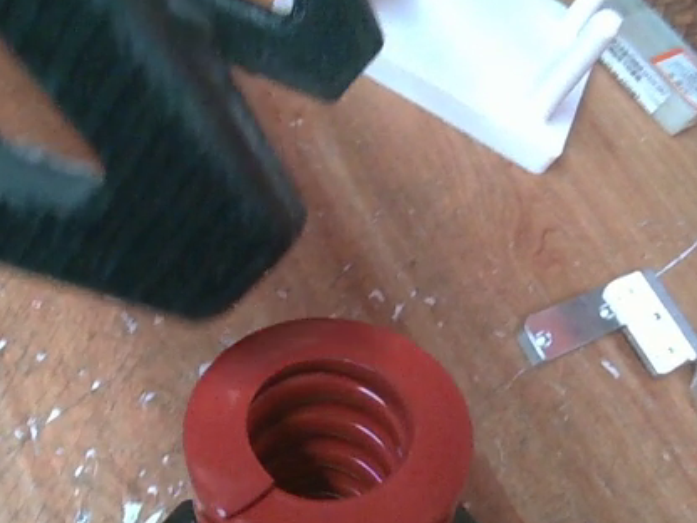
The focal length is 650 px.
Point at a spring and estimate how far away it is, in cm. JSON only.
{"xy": [330, 478], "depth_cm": 8.5}
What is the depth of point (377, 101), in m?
0.319
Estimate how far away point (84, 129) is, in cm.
4.9
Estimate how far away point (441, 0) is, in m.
0.345
